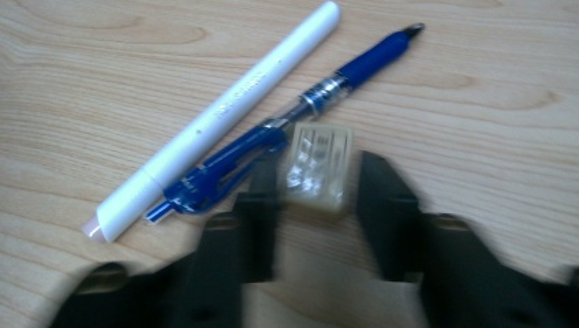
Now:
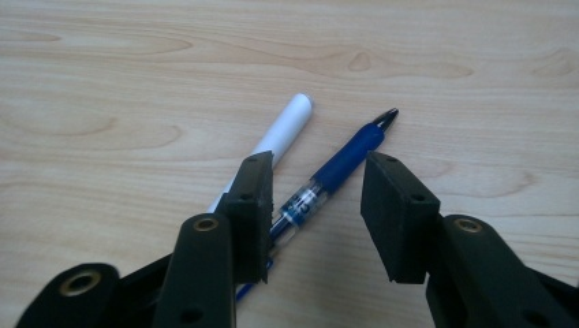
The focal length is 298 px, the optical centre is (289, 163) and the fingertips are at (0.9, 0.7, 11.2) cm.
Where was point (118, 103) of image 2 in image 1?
[145, 5]
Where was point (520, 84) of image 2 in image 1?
[550, 17]
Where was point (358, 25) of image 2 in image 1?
out of view
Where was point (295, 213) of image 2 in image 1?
[316, 97]
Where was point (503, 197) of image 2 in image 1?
[523, 110]
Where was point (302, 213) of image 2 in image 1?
[323, 99]
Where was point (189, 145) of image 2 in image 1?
[212, 44]
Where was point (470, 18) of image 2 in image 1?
out of view
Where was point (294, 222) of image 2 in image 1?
[314, 105]
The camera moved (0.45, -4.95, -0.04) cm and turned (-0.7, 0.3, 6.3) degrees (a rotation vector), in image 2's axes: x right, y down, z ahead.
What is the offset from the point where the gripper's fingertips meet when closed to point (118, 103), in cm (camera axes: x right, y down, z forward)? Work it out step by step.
Match in image 1: (145, 5)
Lens distortion: small
With the camera's turn undone = (145, 5) rotated by (0.7, -0.3, -6.3) degrees = (125, 17)
Disparity in y = 17 - 103 = -86 px
Pixels from centre = 17 - 163 = -146 px
Depth = (focal length · move down - pixels from centre · move ahead) / disparity = (298 · (-4.95) - (-146) · (-0.04)) / (-86) = (-1475.1 - 5.84) / (-86) = -1480.94 / (-86) = 17.2 cm
Right of the camera = (x - centre x) · depth / focal length = (118 - 289) · 17.2 / 298 = -9.9 cm
Down from the camera = (y - centre y) · depth / focal length = (103 - 163) · 17.2 / 298 = -3.5 cm
Offset = (right, down, depth) - fingertips = (-9.9, -3.5, 17.2) - (0.9, 0.7, 11.2) = (-10.8, -4.2, 6.0) cm
If I closed now, would that point be between the fingertips? no
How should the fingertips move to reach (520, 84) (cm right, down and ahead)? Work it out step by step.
Match in image 1: (550, 17)
Lens distortion: small
With the camera's turn undone = (550, 17) rotated by (0.7, -0.3, -6.3) degrees = (531, -15)
Disparity in y = -15 - 84 = -99 px
Pixels from centre = -15 - 163 = -178 px
Depth = (focal length · move down - pixels from centre · move ahead) / disparity = (298 · (-4.95) - (-178) · (-0.04)) / (-99) = (-1475.1 - 7.12) / (-99) = -1482.22 / (-99) = 15.0 cm
Right of the camera ≈ 11.8 cm
Down from the camera ≈ -4.1 cm
Offset = (right, down, depth) - fingertips = (11.8, -4.1, 15.0) - (0.9, 0.7, 11.2) = (10.9, -4.8, 3.8) cm
If I closed now, would that point be between the fingertips? no
